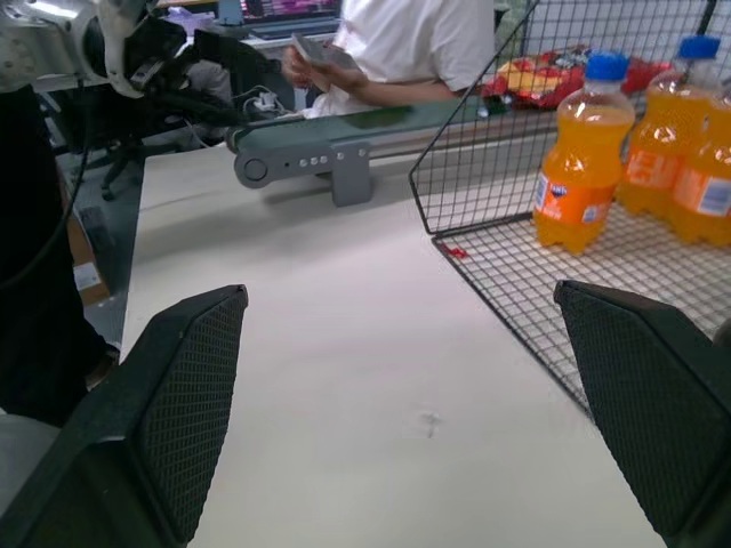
<question>What's the spatial distance between the point at (189, 514) and the point at (291, 210) (centimeters)? Tell me briefly.</question>
<answer>About 44.4 centimetres, straight-line.</answer>
<question>What's the spatial distance between the point at (472, 24) and the point at (599, 340) (centimeters)? Tell me briefly.</question>
<answer>About 102.0 centimetres, straight-line.</answer>
<question>What's the spatial distance between the point at (400, 255) and the point at (163, 441) (centimeters)? Tell me briefly.</question>
<answer>About 36.2 centimetres, straight-line.</answer>
